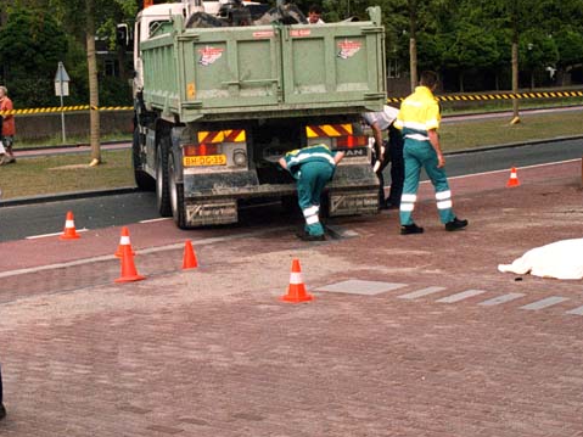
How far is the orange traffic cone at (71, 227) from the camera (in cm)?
1532.0
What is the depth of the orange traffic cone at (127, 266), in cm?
1168.8
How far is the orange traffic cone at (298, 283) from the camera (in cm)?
1007.0
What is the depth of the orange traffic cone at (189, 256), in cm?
1232.0
